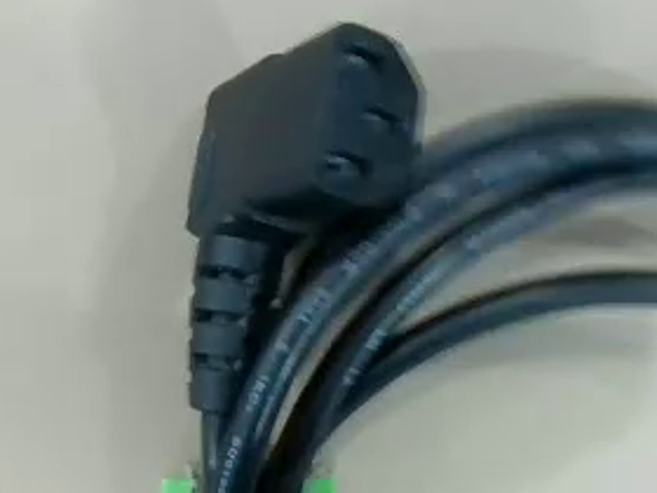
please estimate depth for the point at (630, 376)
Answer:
approximately 15.8 cm
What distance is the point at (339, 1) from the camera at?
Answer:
approximately 13.9 cm
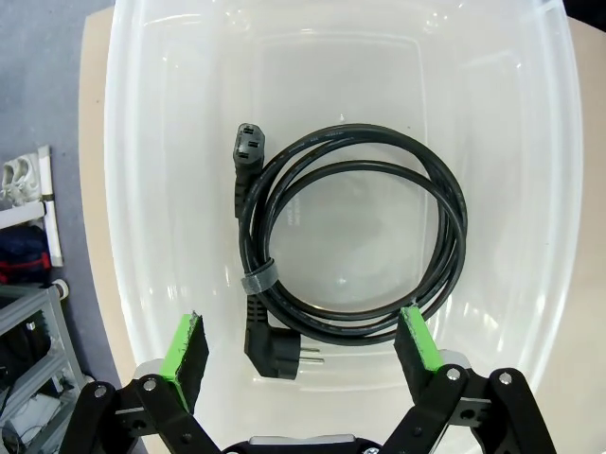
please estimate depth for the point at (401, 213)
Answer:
approximately 23.9 cm
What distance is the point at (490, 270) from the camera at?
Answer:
approximately 21.7 cm
